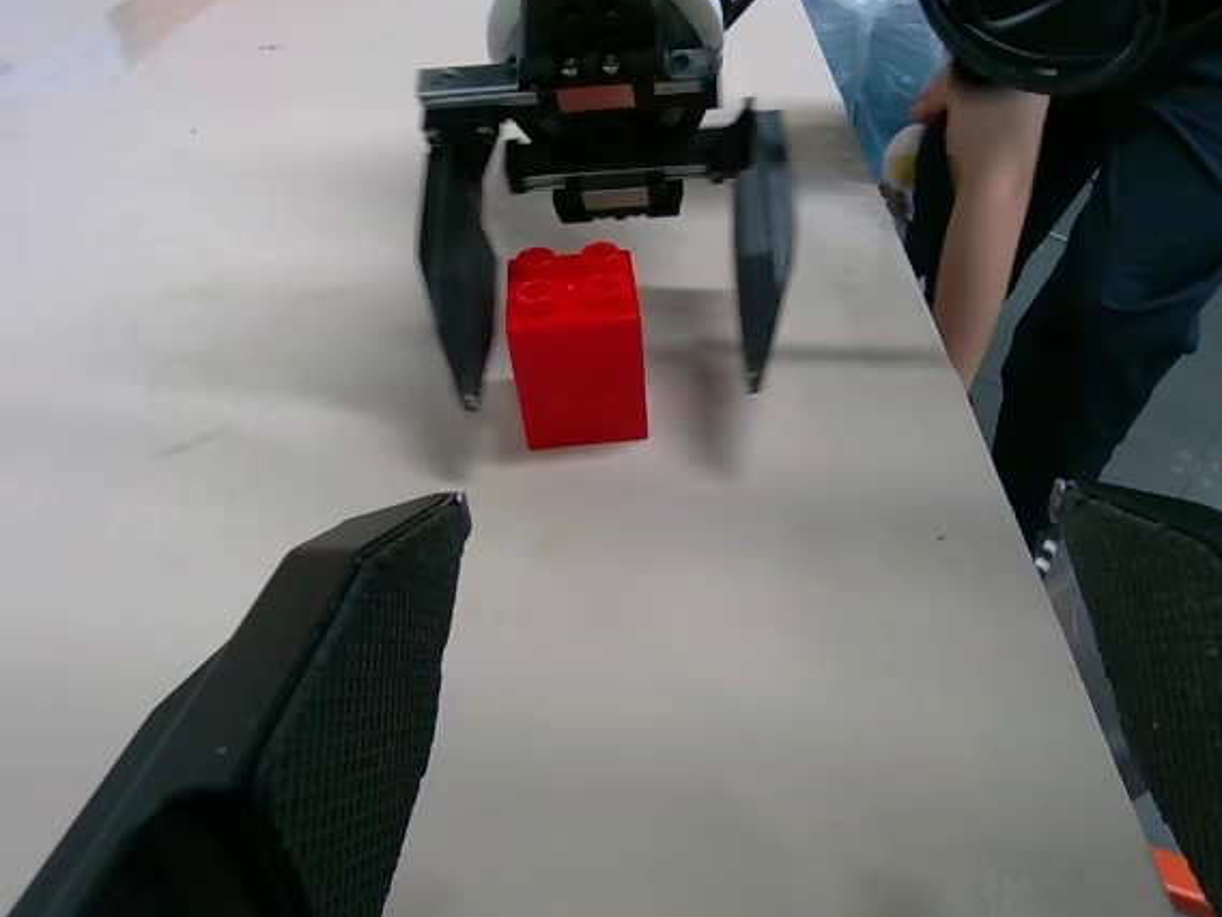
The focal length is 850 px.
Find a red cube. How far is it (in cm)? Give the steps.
Pixel: (575, 347)
Edge pixels: (566, 254), (584, 442)
Size in pixels = sqrt((584 - 566)**2 + (442 - 254)**2) = 189 px
Physical size ~ 4.7 cm
Depth = focal length * physical size / size in pixels = 850 * 4.7 / 189 = 21.1 cm
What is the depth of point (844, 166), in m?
0.34
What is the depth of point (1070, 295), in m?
0.83
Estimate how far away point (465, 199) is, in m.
0.22
